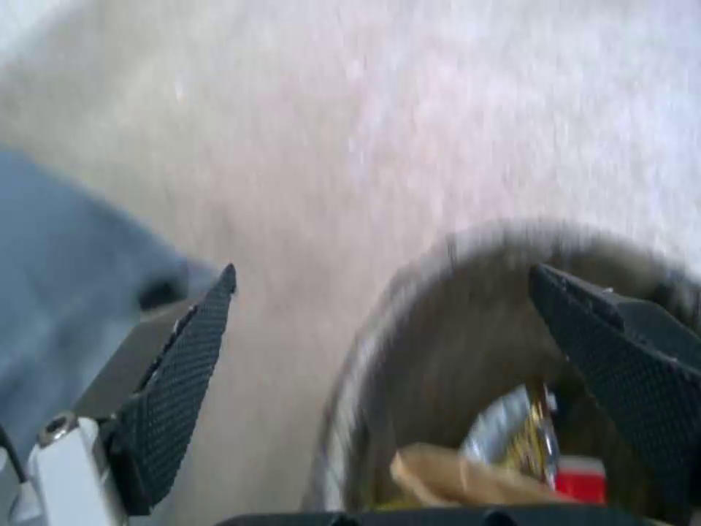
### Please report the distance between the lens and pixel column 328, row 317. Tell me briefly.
It's roughly 51.6 cm from the lens.

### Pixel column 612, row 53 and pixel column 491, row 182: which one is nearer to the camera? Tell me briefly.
That's pixel column 491, row 182.

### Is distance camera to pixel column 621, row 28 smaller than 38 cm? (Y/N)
N

